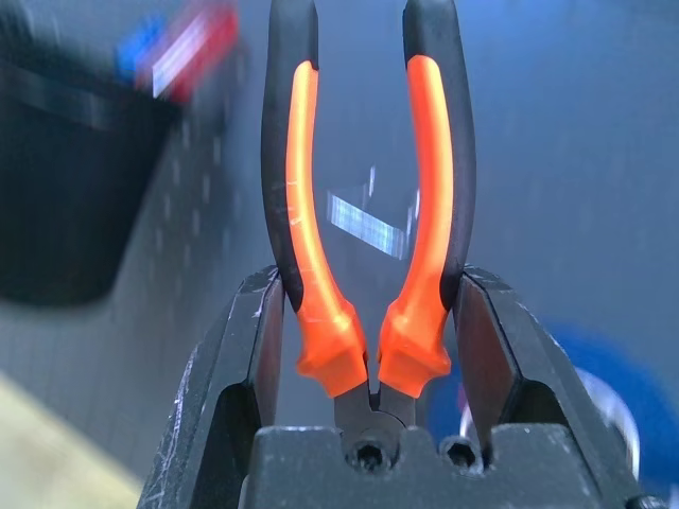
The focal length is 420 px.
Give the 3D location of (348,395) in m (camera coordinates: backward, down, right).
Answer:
(-0.129, 0.044, 0.004)

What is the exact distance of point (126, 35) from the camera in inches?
10.42

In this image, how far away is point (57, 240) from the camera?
0.612ft

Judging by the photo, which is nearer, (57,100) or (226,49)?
(57,100)

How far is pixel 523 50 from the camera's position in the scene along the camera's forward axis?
0.619 feet

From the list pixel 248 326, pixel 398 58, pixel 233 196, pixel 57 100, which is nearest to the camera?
pixel 248 326

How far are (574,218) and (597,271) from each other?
0.088 ft

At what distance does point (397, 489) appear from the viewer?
61 mm

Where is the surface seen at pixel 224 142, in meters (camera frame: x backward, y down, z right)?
(-0.253, -0.067, -0.068)

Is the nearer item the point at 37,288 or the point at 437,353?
the point at 437,353

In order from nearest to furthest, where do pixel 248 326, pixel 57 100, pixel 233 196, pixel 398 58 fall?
1. pixel 248 326
2. pixel 57 100
3. pixel 398 58
4. pixel 233 196

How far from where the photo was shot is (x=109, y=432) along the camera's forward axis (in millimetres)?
336

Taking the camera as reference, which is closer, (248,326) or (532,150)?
(248,326)

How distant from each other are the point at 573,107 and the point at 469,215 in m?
0.107

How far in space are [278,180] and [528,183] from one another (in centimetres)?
13.3

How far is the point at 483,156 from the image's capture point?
7.97 inches

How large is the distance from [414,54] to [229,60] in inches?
6.45

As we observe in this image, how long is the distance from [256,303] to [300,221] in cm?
2.8

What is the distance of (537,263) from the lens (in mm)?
201

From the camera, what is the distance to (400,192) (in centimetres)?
22.0

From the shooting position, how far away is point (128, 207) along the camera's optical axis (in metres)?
0.200

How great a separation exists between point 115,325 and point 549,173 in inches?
12.09

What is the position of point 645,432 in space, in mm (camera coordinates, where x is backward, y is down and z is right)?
(-188, 81, 140)
